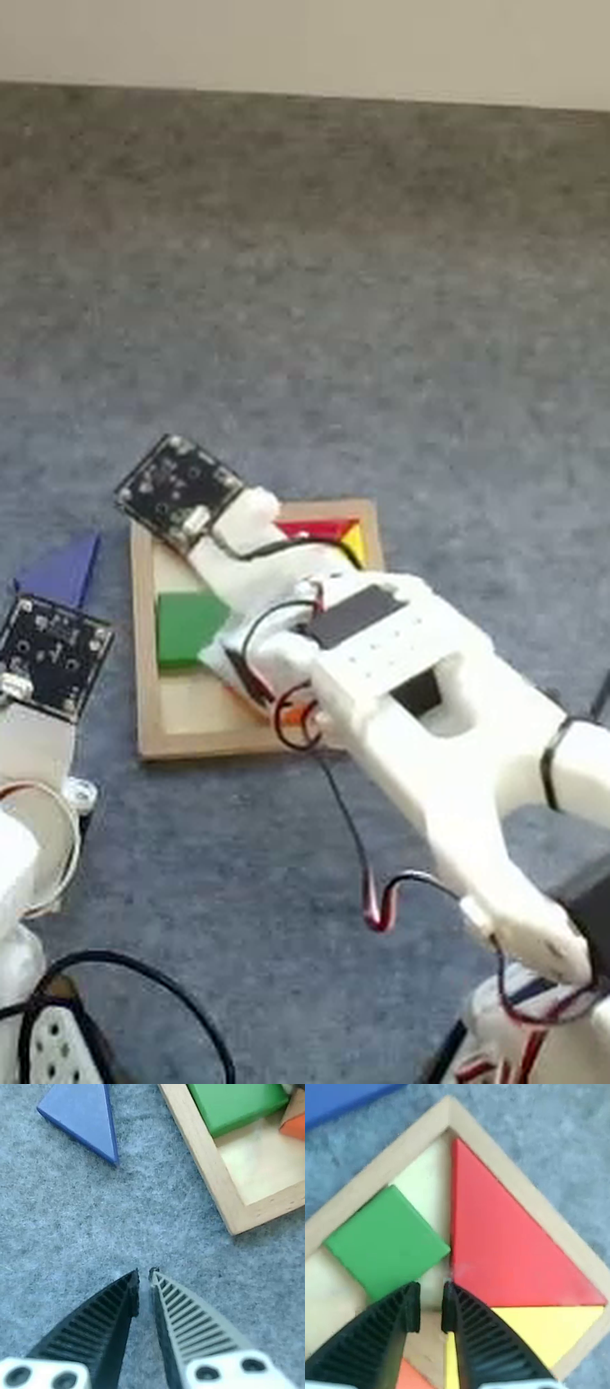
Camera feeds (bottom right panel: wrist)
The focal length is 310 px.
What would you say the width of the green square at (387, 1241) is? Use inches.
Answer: 1.4 in.
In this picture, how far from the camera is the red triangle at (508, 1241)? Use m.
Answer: 0.128 m.
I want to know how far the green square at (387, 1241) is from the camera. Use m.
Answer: 0.119 m.
